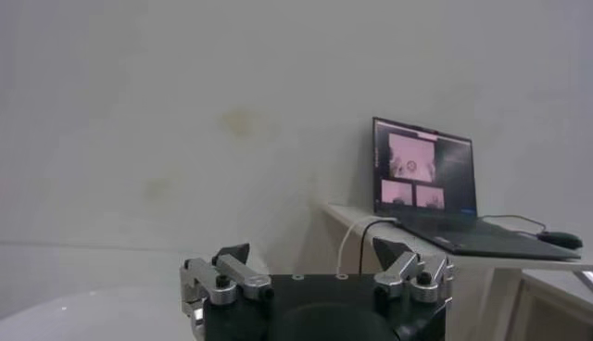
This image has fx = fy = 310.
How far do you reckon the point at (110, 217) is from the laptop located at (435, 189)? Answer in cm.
approximately 81 cm
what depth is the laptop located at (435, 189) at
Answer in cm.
approximately 86 cm
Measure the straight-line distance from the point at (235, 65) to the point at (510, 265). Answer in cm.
approximately 71 cm
